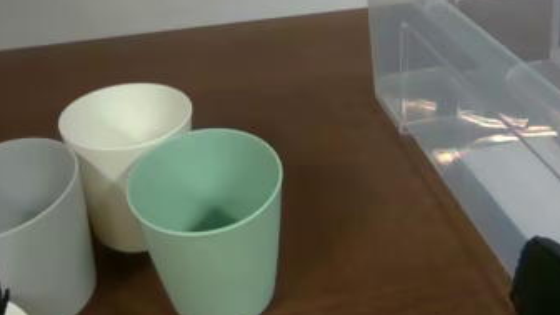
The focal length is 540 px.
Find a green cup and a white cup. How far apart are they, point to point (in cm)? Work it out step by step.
Green cup: pixel (207, 177), depth ≈ 30.5 cm
White cup: pixel (4, 200), depth ≈ 30.5 cm
Difference across the image ≈ 11.6 cm
Depth difference = 30.5 − 30.5 = 0.0 cm
Distance = √(difference across the image² + depth difference²) = √(11.6² + 0.0²) = 11.6 cm
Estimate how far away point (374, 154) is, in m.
0.402
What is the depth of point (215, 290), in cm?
25.6
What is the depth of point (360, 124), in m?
0.438
